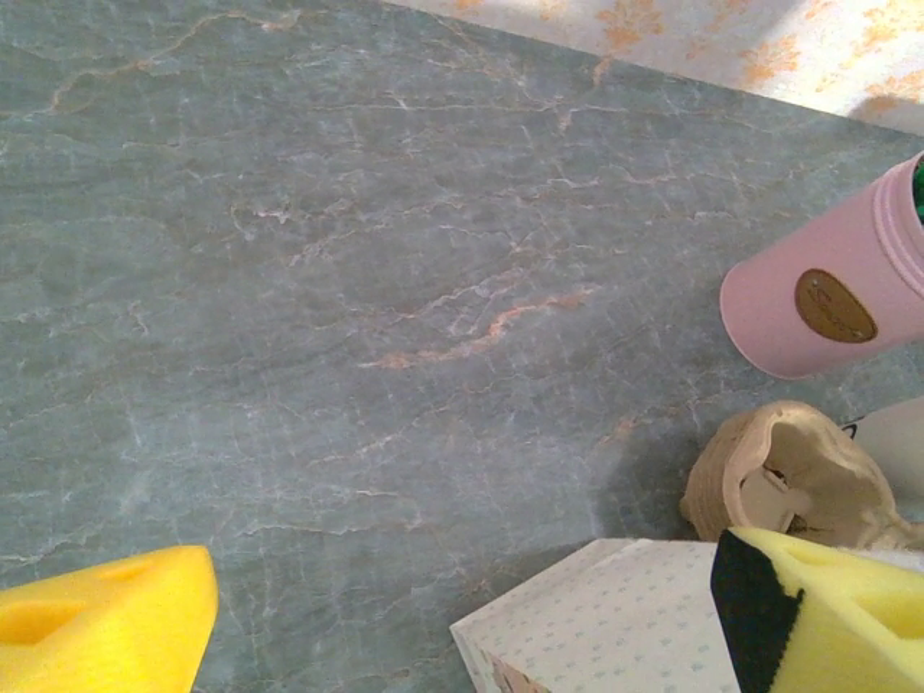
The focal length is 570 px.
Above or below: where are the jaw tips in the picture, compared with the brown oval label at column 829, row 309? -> below
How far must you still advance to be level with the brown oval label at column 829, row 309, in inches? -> 11 in
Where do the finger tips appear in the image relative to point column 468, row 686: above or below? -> above
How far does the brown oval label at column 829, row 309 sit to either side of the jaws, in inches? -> 9 in to the right
